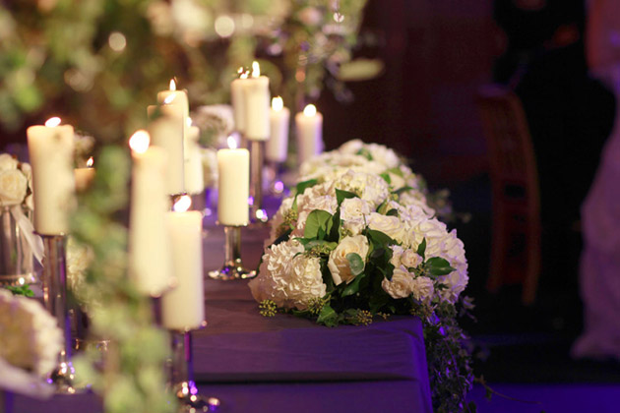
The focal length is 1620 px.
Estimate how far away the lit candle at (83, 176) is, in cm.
247.3
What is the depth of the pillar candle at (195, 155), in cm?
316.2
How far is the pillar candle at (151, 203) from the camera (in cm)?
213.0
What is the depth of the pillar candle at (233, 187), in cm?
288.5
